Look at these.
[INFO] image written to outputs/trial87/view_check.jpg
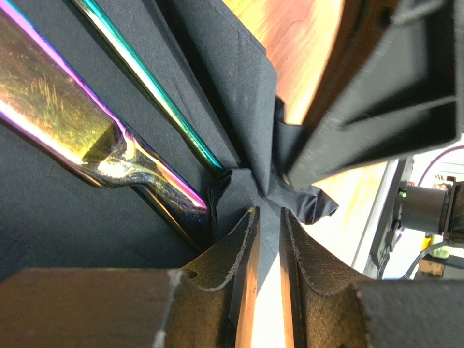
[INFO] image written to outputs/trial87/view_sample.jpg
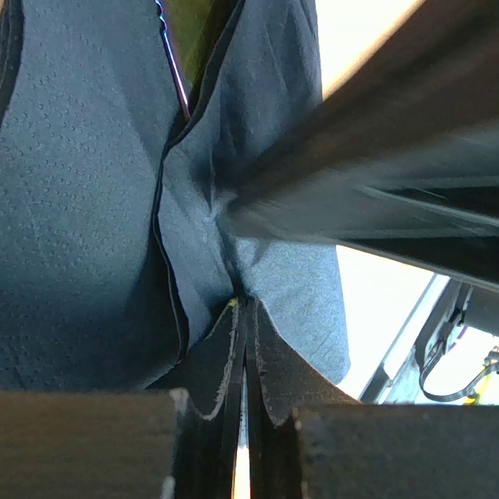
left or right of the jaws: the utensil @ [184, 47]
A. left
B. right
A. left
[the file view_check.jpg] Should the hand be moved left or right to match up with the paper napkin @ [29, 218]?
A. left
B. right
A. left
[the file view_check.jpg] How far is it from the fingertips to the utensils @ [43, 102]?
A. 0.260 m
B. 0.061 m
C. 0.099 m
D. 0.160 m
C. 0.099 m
